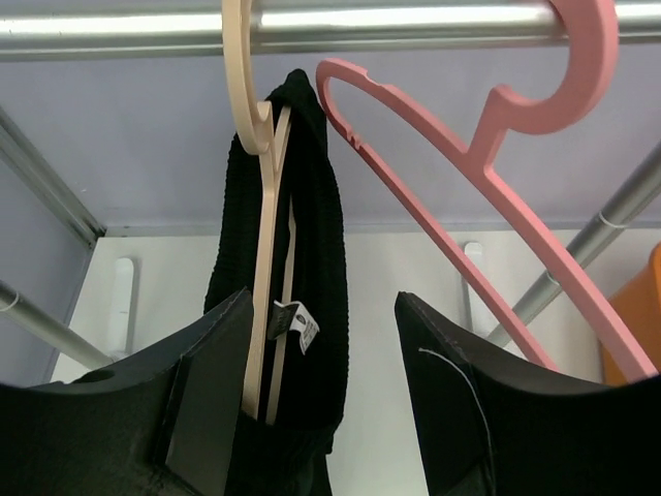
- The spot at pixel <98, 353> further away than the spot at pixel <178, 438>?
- yes
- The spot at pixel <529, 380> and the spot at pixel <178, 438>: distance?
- They're about 2.6 inches apart.
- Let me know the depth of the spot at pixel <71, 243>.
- Its depth is about 26.3 inches.
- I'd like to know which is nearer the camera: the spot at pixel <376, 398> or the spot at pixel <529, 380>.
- It's the spot at pixel <529, 380>.
